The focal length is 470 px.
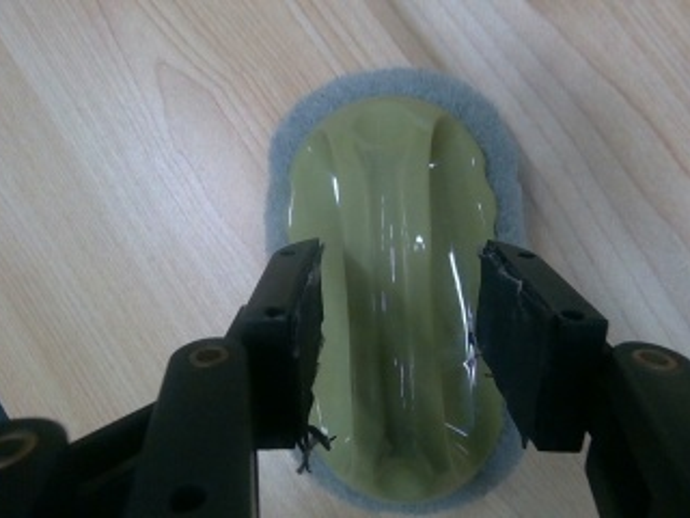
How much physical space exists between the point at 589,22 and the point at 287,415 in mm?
161

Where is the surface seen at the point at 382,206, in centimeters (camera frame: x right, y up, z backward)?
(1.0, 1.4, -12.3)

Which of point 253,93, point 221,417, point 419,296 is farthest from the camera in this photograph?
point 253,93

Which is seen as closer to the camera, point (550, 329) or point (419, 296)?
point (550, 329)

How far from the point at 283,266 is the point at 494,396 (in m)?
0.07

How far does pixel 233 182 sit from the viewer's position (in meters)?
0.17

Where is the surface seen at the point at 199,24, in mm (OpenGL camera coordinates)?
(-53, 86, -173)

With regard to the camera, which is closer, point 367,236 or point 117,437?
point 117,437

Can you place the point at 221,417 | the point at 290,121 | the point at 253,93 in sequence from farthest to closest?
the point at 253,93 > the point at 290,121 > the point at 221,417

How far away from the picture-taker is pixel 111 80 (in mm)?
177

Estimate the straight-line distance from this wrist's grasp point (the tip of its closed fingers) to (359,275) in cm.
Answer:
1.4

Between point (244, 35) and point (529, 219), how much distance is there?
0.396ft

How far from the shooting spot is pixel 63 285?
7.03 inches

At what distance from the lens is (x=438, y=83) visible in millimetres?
141

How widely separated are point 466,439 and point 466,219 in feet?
0.20

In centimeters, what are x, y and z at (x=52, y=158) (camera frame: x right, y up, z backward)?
(-11.1, 3.8, -18.0)

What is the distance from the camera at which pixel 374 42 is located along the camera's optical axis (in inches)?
6.48

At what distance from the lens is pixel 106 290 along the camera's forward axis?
0.18 metres

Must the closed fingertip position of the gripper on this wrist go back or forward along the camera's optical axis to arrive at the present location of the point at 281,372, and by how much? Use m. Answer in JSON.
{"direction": "back", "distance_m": 0.037}

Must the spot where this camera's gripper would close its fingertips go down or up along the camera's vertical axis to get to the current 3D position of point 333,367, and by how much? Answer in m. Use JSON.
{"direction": "down", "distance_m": 0.023}

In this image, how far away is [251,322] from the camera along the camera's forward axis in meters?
0.07

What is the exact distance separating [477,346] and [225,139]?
11.4 cm

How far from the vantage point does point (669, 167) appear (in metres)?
0.15

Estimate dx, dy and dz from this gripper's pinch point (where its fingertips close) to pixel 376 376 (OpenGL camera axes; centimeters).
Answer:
(-0.3, -2.4, -1.1)

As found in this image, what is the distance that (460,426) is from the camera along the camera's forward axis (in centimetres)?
12.7

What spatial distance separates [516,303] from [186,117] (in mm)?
139

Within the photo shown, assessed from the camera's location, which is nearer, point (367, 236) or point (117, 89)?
point (367, 236)
